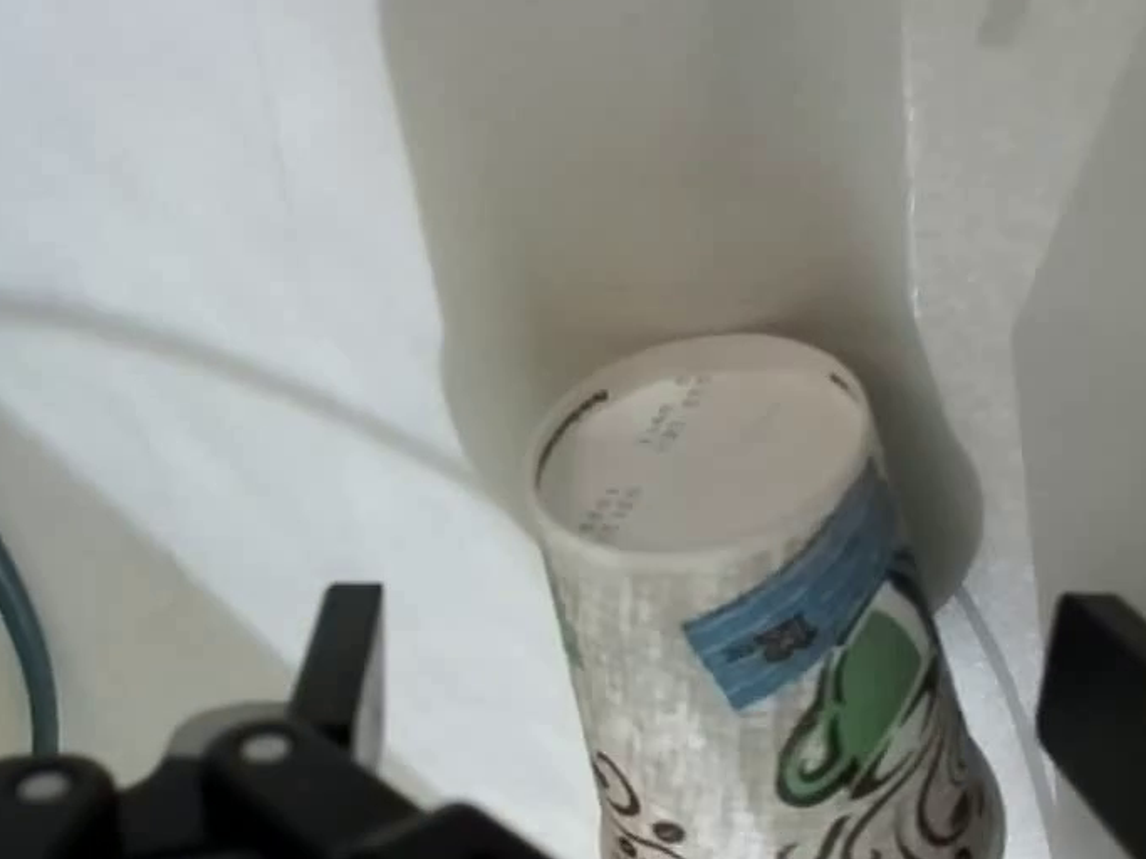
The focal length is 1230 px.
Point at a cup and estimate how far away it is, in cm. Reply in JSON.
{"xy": [787, 767], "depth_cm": 21.5}
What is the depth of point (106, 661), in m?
0.387
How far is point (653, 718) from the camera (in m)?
0.215
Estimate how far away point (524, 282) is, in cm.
23.2
